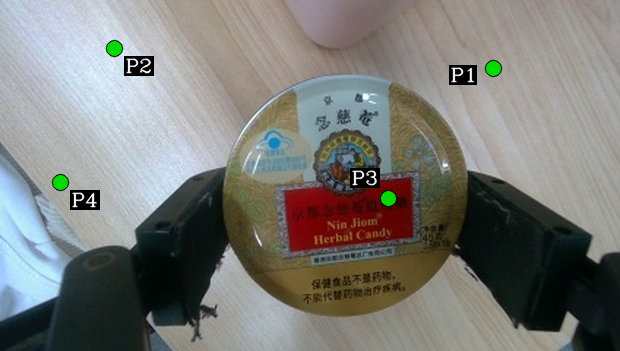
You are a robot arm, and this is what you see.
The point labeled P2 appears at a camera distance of 17cm.
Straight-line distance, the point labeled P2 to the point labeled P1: 23cm.
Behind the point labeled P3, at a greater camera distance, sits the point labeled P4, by 10cm.
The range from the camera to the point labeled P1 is 20cm.
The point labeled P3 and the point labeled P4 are 19cm apart.
